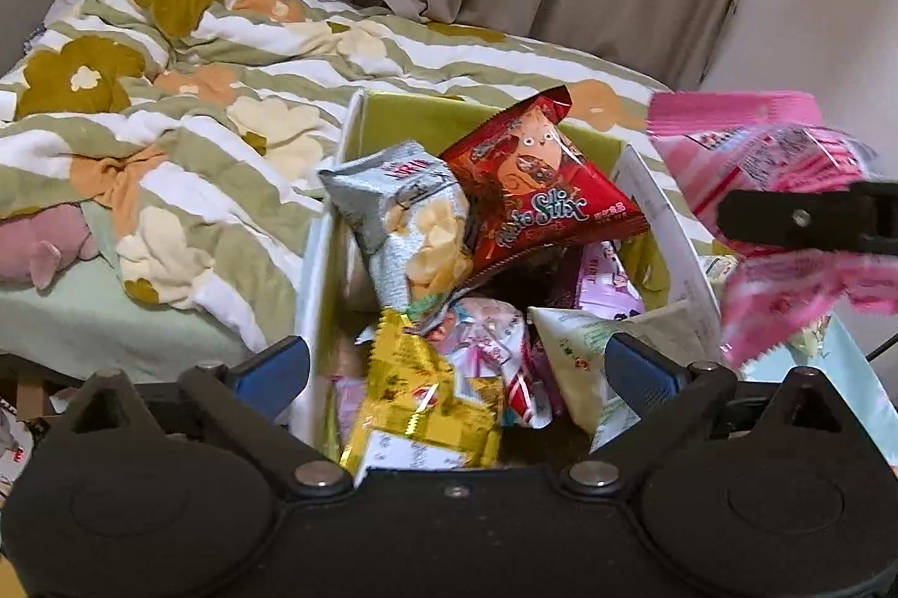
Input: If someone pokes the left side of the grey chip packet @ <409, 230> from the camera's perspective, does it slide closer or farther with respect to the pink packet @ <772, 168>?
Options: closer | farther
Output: closer
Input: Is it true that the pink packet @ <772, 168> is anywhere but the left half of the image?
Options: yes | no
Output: yes
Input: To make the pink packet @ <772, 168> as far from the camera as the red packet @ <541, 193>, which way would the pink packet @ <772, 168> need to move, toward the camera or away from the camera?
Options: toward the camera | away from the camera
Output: away from the camera
